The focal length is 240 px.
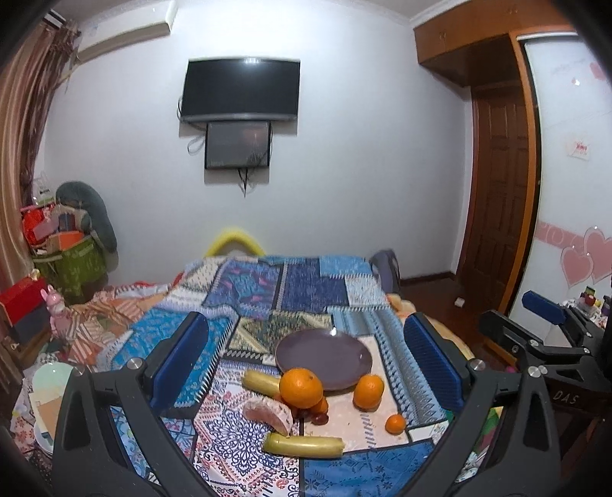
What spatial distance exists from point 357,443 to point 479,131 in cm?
246.7

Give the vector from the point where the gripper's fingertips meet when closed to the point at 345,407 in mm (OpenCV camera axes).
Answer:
(65, 238, 196)

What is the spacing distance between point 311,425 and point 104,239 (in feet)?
5.30

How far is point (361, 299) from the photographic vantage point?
69.0 cm

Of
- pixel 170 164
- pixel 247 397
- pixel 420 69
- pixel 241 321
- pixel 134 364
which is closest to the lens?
pixel 134 364

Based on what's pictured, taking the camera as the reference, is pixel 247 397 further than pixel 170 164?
No

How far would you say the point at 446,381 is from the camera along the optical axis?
6.8 centimetres

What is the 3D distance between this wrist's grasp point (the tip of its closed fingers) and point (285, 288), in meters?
0.61

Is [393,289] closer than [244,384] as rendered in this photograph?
No

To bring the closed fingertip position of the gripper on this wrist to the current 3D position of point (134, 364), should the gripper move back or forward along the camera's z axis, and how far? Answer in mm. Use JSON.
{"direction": "back", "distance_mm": 68}

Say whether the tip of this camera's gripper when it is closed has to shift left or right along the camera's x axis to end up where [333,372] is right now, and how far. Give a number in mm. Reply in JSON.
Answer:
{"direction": "right", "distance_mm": 51}

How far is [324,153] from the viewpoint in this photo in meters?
1.48

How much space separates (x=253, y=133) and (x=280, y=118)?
0.637ft

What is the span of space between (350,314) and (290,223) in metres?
1.03

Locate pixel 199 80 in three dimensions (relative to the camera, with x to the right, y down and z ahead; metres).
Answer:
(-0.656, -1.008, 1.058)

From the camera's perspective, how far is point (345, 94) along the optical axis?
4.528 feet

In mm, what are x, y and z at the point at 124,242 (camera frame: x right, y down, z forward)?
(-1260, -23, 1269)

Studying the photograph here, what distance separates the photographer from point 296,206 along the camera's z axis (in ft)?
5.05

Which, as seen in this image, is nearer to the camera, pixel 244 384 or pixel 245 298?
pixel 244 384

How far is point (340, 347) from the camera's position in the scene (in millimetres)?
477

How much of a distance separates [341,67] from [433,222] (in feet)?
4.95

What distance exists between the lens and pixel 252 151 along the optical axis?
1.29 meters

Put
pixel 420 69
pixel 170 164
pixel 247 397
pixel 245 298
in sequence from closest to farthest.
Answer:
pixel 247 397 → pixel 245 298 → pixel 170 164 → pixel 420 69

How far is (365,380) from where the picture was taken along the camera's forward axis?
333 millimetres

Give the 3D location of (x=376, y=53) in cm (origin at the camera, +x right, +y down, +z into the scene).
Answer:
(54.0, -150.3, 131.2)

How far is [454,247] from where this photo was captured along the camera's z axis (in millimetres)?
2086

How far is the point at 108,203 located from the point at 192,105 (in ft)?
2.83
